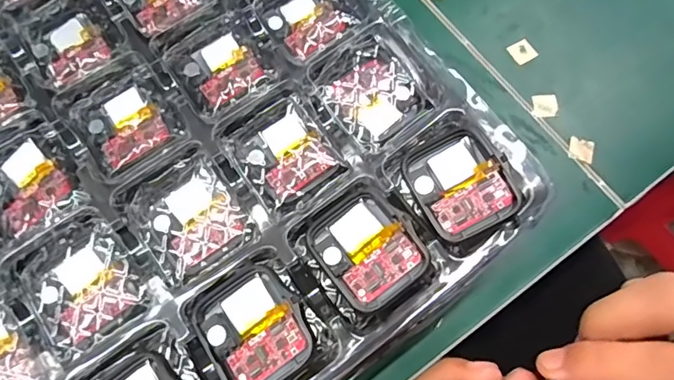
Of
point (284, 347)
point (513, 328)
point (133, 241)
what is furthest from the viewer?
point (513, 328)

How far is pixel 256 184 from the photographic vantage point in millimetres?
212

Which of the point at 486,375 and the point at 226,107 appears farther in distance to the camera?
the point at 226,107

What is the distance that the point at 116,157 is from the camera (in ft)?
0.712

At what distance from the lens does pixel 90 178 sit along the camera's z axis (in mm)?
210

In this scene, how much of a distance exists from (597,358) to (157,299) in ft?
0.560

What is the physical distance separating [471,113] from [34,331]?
0.201 metres

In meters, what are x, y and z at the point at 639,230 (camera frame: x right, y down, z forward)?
(0.561, 0.074, 0.909)

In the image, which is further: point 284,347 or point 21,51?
point 21,51

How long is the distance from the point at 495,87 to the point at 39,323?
0.280 m

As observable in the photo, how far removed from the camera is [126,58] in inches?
8.96

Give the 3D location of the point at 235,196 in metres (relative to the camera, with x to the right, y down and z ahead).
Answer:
(-0.044, 0.003, 0.210)

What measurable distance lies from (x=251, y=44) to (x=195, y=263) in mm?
107

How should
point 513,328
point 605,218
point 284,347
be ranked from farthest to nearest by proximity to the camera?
1. point 513,328
2. point 605,218
3. point 284,347

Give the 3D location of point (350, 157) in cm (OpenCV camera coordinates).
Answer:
(0.6, -1.4, 21.8)

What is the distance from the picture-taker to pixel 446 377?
0.649 ft

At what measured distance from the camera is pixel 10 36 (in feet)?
0.748

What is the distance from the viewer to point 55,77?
22.4cm

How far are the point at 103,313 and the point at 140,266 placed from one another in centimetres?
2.3

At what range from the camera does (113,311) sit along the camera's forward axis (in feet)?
0.637

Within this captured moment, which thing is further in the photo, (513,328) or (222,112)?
(513,328)

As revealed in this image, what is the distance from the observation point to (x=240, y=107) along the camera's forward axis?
0.720 feet

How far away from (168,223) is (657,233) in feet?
3.103
